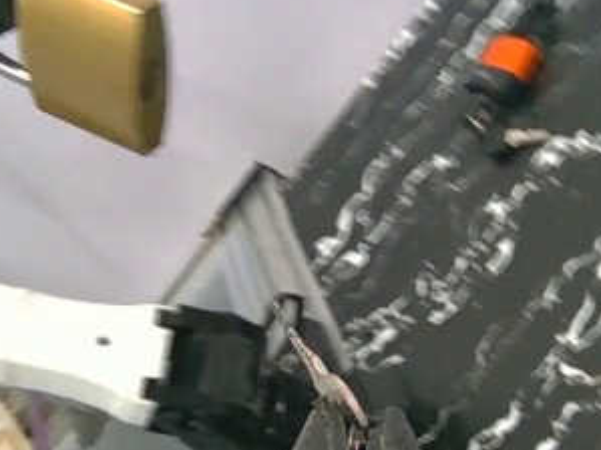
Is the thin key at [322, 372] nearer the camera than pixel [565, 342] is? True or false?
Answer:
false
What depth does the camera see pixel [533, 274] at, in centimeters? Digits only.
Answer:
52.9
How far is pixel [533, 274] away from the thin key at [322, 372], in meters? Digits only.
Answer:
0.174
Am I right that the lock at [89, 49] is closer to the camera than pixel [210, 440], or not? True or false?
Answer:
true
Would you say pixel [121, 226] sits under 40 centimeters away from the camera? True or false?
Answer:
false
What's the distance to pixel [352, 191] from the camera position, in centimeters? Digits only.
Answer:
72.7
